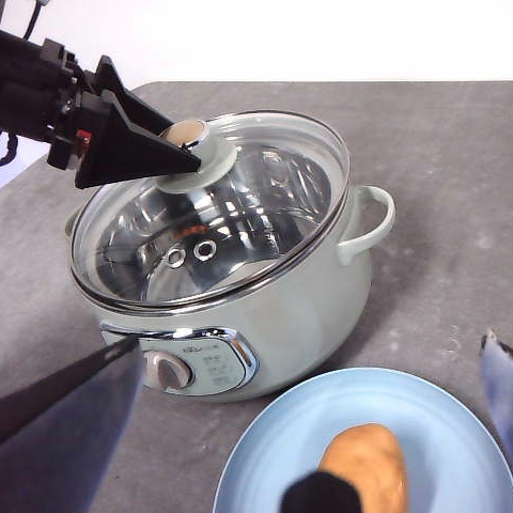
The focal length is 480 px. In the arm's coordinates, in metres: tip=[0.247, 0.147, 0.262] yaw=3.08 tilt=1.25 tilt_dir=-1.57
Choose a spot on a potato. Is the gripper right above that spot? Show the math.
Potato: pixel (363, 471)
Going straight down, the gripper lands: below the image
Offset right in the image ~ 0.000 m
Offset up in the image ~ 0.056 m
Image right, in the arm's axes = (cos(yaw), sin(yaw)) = (cos(3.08), sin(3.08)) = (-0.998, 0.062)
Image up, in the arm's axes = (-sin(yaw), cos(yaw)) = (-0.062, -0.998)
Move = offset right * image right + offset up * image up = 0.000 * (-0.998, 0.062) + 0.056 * (-0.062, -0.998) = (-0.003, -0.056) m
Goal = tip + move = (0.247, 0.147) + (-0.003, -0.056) = (0.244, 0.091) m
Length of the move = sqrt((-0.003)**2 + (-0.056)**2) = 0.056 m
Lined up (within 0.02 m)? 0.056 >= 0.02, so no
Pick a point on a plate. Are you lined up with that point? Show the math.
Plate: pixel (271, 449)
Going straight down, the gripper lands: below the image
Offset right in the image ~ -0.072 m
Offset up in the image ~ 0.103 m
Image right, in the arm's axes = (cos(yaw), sin(yaw)) = (cos(3.08), sin(3.08)) = (-0.998, 0.062)
Image up, in the arm's axes = (-sin(yaw), cos(yaw)) = (-0.062, -0.998)
Move = offset right * image right + offset up * image up = -0.072 * (-0.998, 0.062) + 0.103 * (-0.062, -0.998) = (0.065, -0.107) m
Goal = tip + move = (0.247, 0.147) + (0.065, -0.107) = (0.312, 0.040) m
Length of the move = sqrt(0.065**2 + (-0.107)**2) = 0.125 m
Lined up (within 0.02 m)? 0.125 >= 0.02, so no
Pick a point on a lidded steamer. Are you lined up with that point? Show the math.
Lidded steamer: pixel (283, 300)
Going straight down, the gripper lands: below the image
Offset right in the image ~ -0.045 m
Offset up in the image ~ 0.154 m
Image right, in the arm's axes = (cos(yaw), sin(yaw)) = (cos(3.08), sin(3.08)) = (-0.998, 0.062)
Image up, in the arm's axes = (-sin(yaw), cos(yaw)) = (-0.062, -0.998)
Move = offset right * image right + offset up * image up = -0.045 * (-0.998, 0.062) + 0.154 * (-0.062, -0.998) = (0.035, -0.156) m
Goal = tip + move = (0.247, 0.147) + (0.035, -0.156) = (0.282, -0.009) m
Length of the move = sqrt(0.035**2 + (-0.156)**2) = 0.160 m
Lined up (within 0.02 m)? 0.160 >= 0.02, so no
